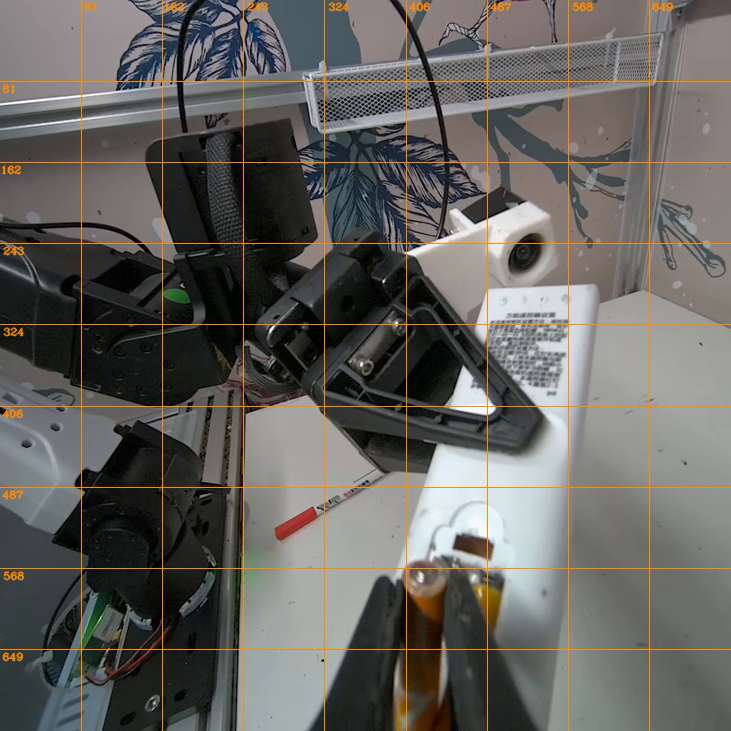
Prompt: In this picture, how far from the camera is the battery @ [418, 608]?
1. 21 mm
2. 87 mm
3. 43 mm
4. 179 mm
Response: 2

